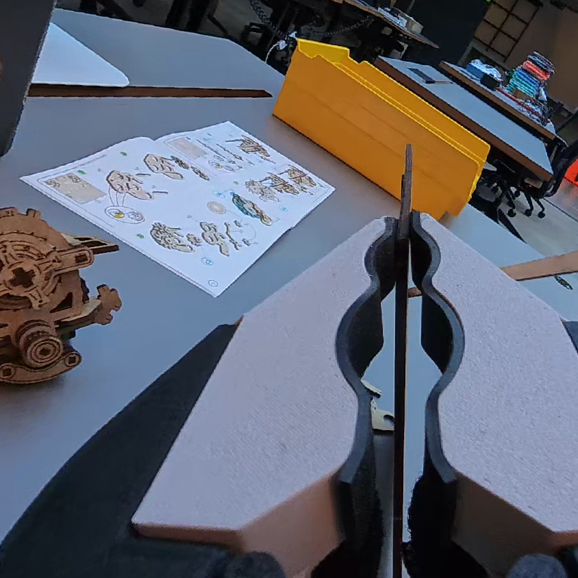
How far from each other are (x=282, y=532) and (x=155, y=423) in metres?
0.03

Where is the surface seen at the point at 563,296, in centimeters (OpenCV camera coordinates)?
(40.1, 1.2, 73.4)

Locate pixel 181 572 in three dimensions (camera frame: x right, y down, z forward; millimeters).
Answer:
(-11, 31, 66)

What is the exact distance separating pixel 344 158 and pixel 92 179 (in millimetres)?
386

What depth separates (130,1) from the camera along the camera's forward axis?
3.72 meters

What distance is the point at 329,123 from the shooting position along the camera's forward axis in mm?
719

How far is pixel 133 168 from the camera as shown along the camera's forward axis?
0.45 meters

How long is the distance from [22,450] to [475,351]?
0.694 ft

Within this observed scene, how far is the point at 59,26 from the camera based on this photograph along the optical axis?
0.64 metres

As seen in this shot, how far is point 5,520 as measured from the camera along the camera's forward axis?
0.22 metres

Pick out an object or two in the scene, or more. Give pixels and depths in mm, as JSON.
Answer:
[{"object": "yellow bin", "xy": [377, 124], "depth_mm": 690}, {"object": "folded instruction leaflet", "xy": [178, 203], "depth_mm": 444}, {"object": "thin wooden parts sheet", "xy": [400, 359], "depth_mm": 163}, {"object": "stick", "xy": [570, 264], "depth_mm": 167}, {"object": "partly built wooden model", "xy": [7, 295], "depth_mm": 246}]

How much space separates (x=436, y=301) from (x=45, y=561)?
6.6 cm

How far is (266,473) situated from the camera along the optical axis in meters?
0.07

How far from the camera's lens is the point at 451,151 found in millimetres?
663

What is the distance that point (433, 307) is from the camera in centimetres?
9.7
